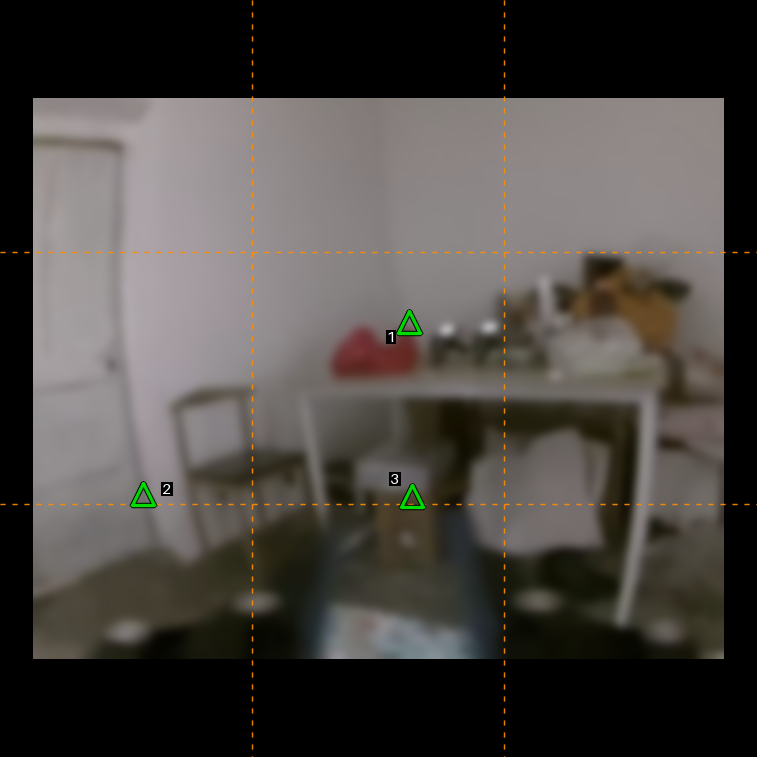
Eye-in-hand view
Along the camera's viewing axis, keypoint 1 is 2.58 m out.
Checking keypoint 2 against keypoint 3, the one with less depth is keypoint 3.
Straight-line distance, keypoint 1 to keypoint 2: 1.78 m.
